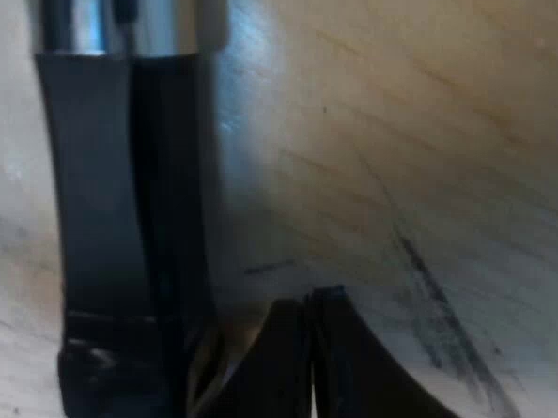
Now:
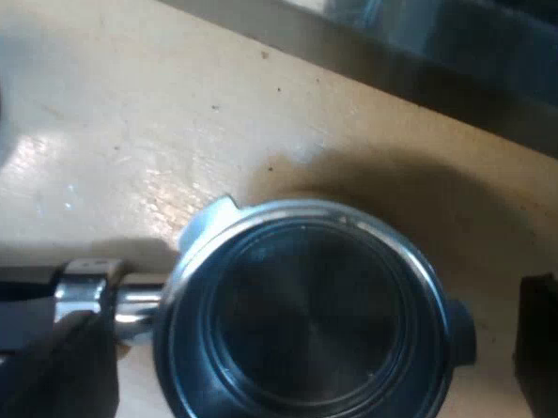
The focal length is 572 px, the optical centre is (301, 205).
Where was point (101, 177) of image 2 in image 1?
out of view
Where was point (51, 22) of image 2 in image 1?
out of view
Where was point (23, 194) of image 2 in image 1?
out of view
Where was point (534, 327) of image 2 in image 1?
on the gripper
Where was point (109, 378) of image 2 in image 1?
on the gripper
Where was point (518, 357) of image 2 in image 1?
on the gripper
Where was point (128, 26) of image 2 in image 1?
out of view
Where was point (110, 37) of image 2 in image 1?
out of view
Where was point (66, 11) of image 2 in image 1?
out of view
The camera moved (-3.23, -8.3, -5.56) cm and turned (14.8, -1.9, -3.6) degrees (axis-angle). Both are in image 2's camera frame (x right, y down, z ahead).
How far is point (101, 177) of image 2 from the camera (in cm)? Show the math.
In image 1: out of view, so can't triangulate
Depth ≈ 15.2 cm
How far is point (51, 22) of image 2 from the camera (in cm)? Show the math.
In image 1: out of view, so can't triangulate
Depth ≈ 14.7 cm
